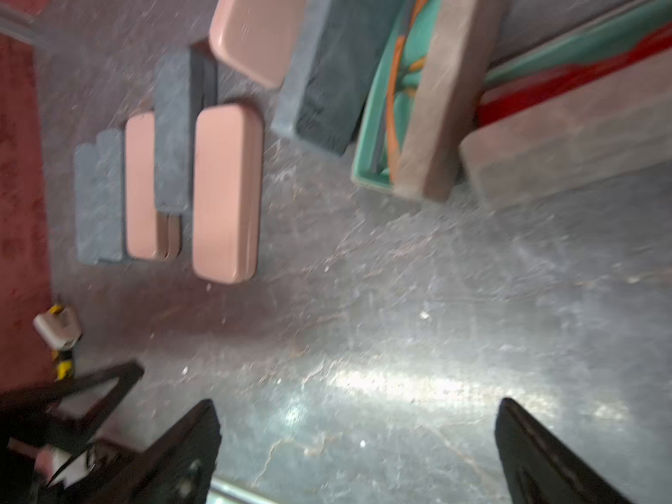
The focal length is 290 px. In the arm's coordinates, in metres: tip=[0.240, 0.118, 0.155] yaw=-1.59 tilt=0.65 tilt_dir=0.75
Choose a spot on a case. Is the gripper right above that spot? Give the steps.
Case: pixel (399, 112)
Going straight down, the gripper lands at: (446, 322)
Offset right in the picture ≈ -0.033 m
Offset up in the picture ≈ 0.146 m
Picture right, in the arm's axes = (cos(yaw), sin(yaw)) = (cos(-1.59), sin(-1.59)) = (-0.019, -1.000)
Picture up, in the arm's axes = (-sin(yaw), cos(yaw)) = (1.000, -0.019)
Move = offset right × picture right + offset up × picture up = -0.033 × (-0.019, -1.000) + 0.146 × (1.000, -0.019) = (0.147, 0.030) m
Target = tip + move = (0.240, 0.118) + (0.147, 0.030) = (0.387, 0.148) m
Length of the move = √(0.147² + 0.030²) = 0.150 m
Lined up (within 0.02 m)? 0.150 ≥ 0.02, so no
